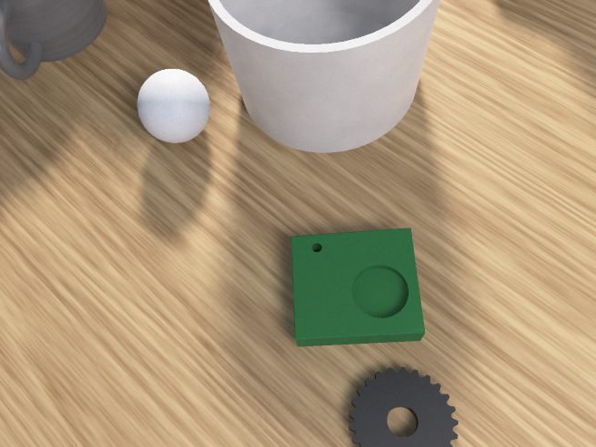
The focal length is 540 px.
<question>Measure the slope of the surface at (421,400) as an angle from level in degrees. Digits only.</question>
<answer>0</answer>
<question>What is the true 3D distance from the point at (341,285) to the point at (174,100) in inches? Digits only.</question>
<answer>5.4</answer>
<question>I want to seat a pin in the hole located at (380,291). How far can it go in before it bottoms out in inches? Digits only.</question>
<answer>0.2</answer>
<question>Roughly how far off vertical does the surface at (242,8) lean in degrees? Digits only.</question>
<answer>3</answer>
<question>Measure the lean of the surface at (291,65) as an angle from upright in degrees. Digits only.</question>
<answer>2</answer>
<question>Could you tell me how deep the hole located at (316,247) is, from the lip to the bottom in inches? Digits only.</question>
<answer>0.3</answer>
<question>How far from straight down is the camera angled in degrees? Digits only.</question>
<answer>25</answer>
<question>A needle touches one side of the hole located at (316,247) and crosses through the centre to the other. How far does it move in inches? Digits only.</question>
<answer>0.2</answer>
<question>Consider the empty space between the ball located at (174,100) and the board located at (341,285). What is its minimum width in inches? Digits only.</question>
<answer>3.5</answer>
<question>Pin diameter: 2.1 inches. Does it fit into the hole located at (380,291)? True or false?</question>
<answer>False</answer>
